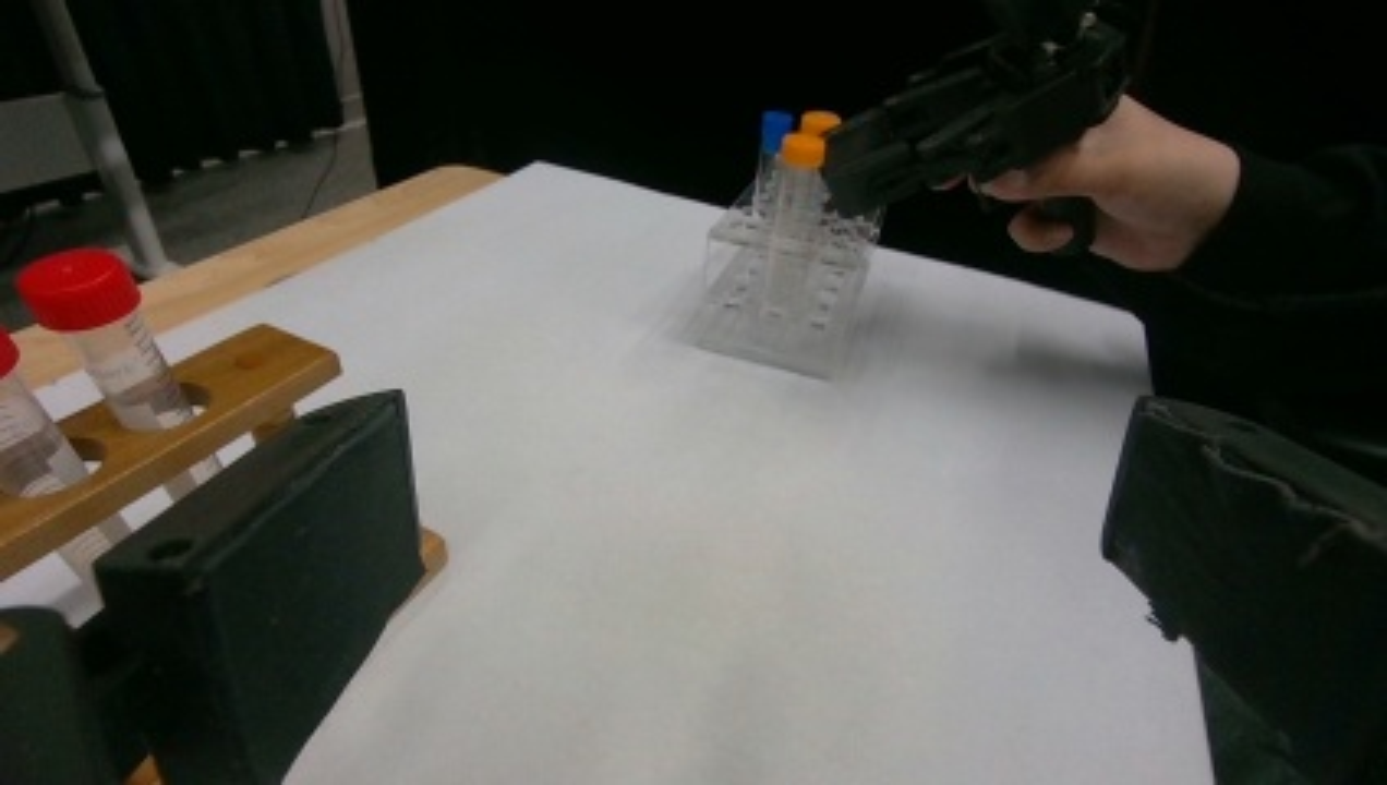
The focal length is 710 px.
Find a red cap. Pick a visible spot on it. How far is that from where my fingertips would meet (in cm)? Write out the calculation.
Where the fingertips would meet: pixel (753, 440), depth: about 11.4 cm
Red cap: pixel (80, 292), depth: about 16.4 cm
Ahead = object depth - fingertip depth = 16.4 - 11.4 = 5.0 cm
Right of the fingertips: about -15.2 cm
Down from the fingertips: about -3.1 cm
Total distance = sqrt(ahead^2 + right^2 + down^2) = sqrt(5.0^2 + (-15.2)^2 + (-3.1)^2) = 16.3 cm
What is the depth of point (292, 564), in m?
0.068
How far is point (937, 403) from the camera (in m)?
0.386
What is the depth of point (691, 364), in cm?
39.7
